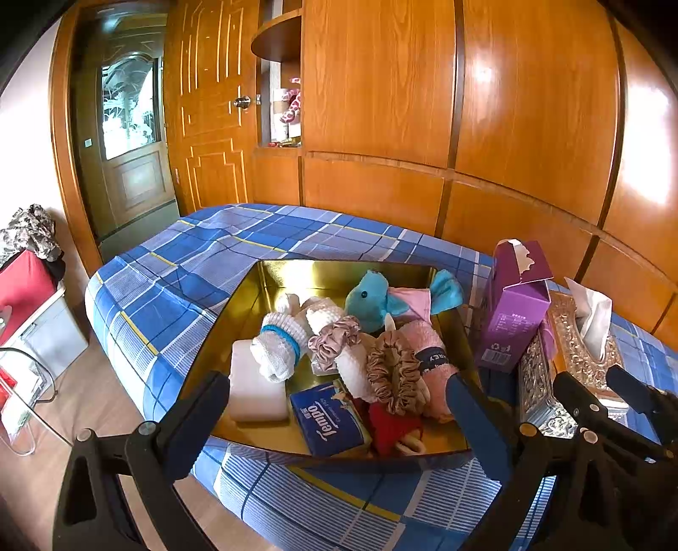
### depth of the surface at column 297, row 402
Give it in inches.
8.8 in or so.

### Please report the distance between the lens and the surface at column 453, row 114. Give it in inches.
Somewhere near 15.7 in.

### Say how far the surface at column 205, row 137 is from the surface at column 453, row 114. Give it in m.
They're about 1.392 m apart.

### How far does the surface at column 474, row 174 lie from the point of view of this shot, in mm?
Approximately 452 mm.

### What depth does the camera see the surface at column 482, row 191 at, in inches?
Roughly 18.2 in from the viewpoint.

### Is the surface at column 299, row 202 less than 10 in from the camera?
no

